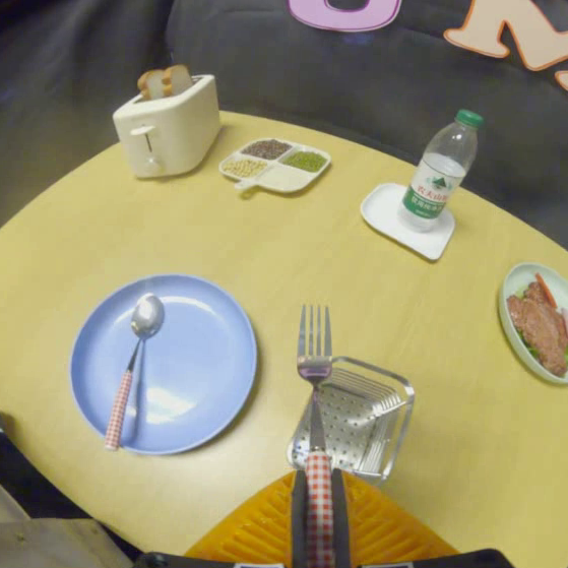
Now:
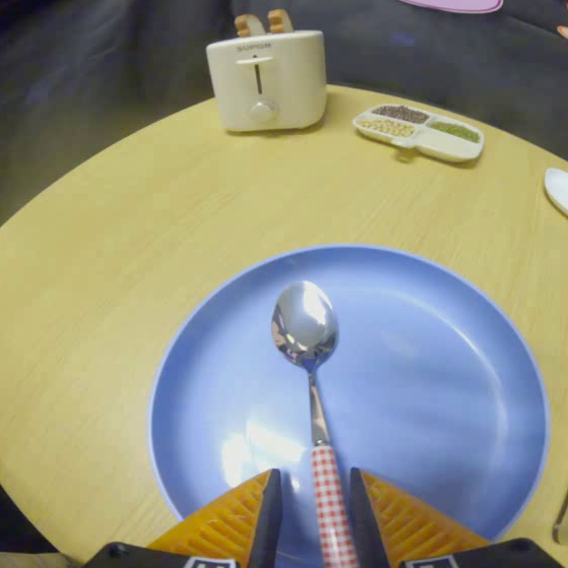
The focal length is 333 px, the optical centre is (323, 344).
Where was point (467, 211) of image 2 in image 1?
[274, 237]
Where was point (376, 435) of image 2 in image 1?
[175, 376]
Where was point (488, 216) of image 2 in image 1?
[289, 239]
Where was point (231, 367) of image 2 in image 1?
[113, 341]
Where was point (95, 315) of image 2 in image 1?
[51, 314]
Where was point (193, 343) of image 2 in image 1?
[95, 330]
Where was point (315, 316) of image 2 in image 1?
[151, 315]
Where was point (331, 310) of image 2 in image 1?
[162, 309]
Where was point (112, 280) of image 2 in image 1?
[60, 293]
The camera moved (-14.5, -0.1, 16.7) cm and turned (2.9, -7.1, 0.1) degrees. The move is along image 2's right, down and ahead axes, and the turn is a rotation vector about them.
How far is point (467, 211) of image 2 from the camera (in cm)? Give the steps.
Match in image 1: (274, 237)
Lens distortion: too large to triangulate
Estimated depth ≈ 26.3 cm
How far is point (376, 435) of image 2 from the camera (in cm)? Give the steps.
Match in image 1: (175, 376)
Lens distortion: too large to triangulate
Estimated depth ≈ 17.6 cm
